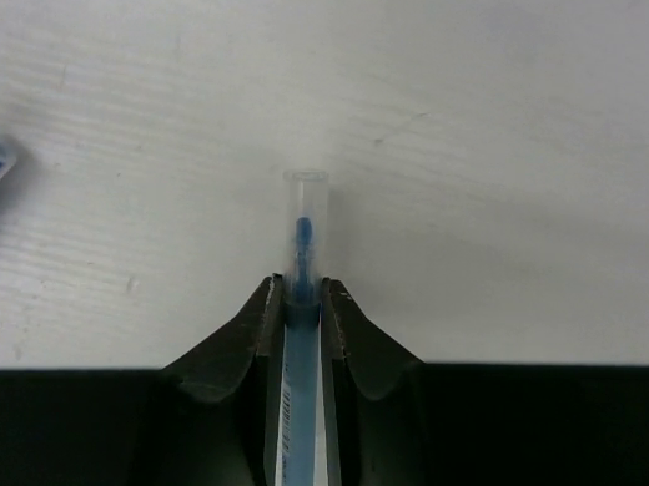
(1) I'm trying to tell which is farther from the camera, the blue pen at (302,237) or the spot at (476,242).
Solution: The spot at (476,242)
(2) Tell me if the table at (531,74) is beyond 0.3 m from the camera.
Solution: Nope
